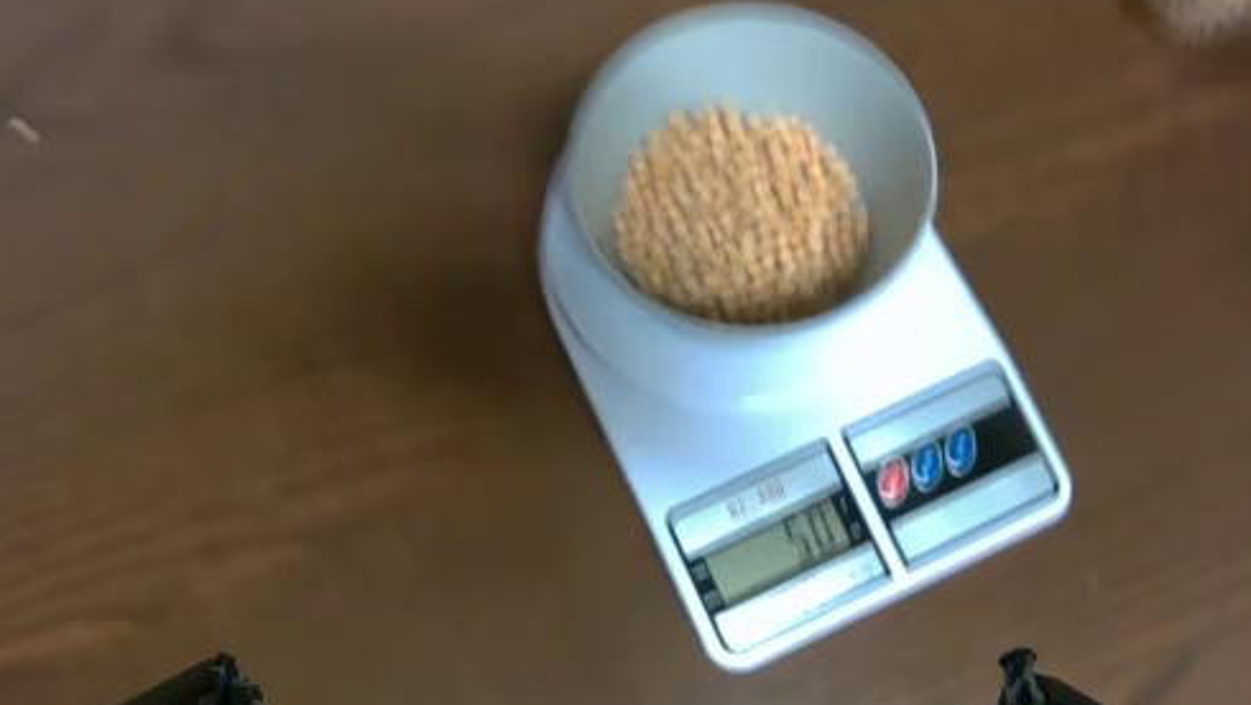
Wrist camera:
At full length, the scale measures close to 21.9 centimeters.
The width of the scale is 15.2 centimeters.
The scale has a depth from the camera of 31.0 centimeters.
